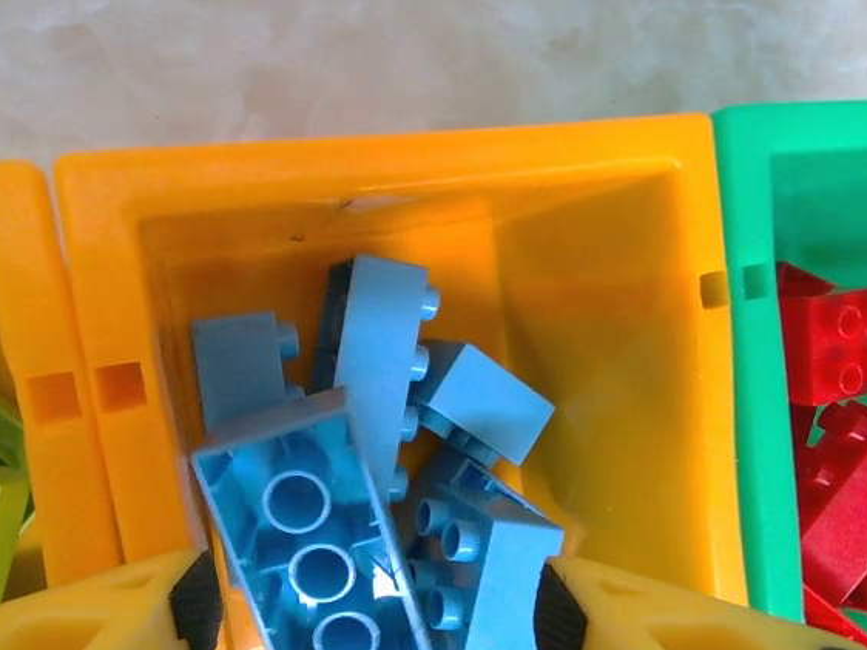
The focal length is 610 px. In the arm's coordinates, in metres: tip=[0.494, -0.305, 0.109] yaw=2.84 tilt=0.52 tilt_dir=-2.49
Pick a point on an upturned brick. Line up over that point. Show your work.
Upturned brick: at (312, 579)
Going straight down, the gripper lands at: (334, 533)
Error right in the picture ≈ -0.003 m
Error up in the picture ≈ -0.009 m
Picture right, in the arm's axes = (cos(yaw), sin(yaw)) = (cos(2.84), sin(2.84)) = (-0.955, 0.297)
Picture up, in the arm's axes = (-sin(yaw), cos(yaw)) = (-0.297, -0.955)
Move = error right × picture right + error up × picture up = -0.003 × (-0.955, 0.297) + (-0.009) × (-0.297, -0.955) = (0.006, 0.008) m
Goal = tip + move = (0.494, -0.305) + (0.006, 0.008) = (0.500, -0.297) m
Length of the move = √(0.006² + 0.008²) = 0.010 m
Lined up already (within 0.02 m)? 0.010 < 0.02, so yes
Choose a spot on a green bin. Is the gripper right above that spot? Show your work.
Green bin: at (744, 295)
Going straight down, the gripper lands at: (334, 533)
Error right in the picture ≈ 0.078 m
Error up in the picture ≈ 0.047 m
Picture right, in the arm's axes = (cos(yaw), sin(yaw)) = (cos(2.84), sin(2.84)) = (-0.955, 0.297)
Picture up, in the arm's axes = (-sin(yaw), cos(yaw)) = (-0.297, -0.955)
Move = error right × picture right + error up × picture up = 0.078 × (-0.955, 0.297) + 0.047 × (-0.297, -0.955) = (-0.088, -0.022) m
Goal = tip + move = (0.494, -0.305) + (-0.088, -0.022) = (0.406, -0.327) m
Length of the move = √((-0.088)² + (-0.022)²) = 0.091 m
Lined up (within 0.02 m)? 0.091 ≥ 0.02, so no
